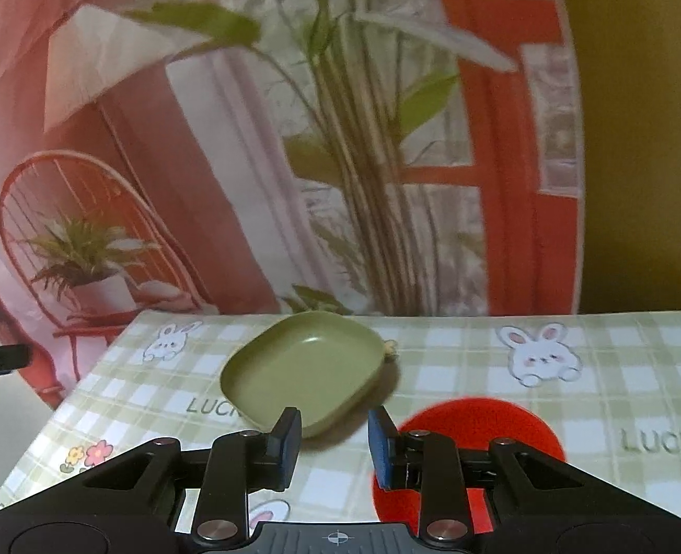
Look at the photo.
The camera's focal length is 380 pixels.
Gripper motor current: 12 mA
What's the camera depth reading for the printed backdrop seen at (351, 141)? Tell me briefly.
Close to 37.4 cm.
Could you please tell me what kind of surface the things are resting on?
They are resting on a table covered with a pale green and white checked cloth with cartoon rabbits.
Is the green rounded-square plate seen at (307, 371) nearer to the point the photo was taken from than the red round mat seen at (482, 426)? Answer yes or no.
no
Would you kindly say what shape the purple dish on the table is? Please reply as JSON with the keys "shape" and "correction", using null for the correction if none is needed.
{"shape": "rounded square", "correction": "The dish is green, not purple."}
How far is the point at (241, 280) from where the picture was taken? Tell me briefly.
Around 53.8 cm.
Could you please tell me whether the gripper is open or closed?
The gripper is open, with a clear gap between its two fingers.
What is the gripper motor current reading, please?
It is 12 mA.
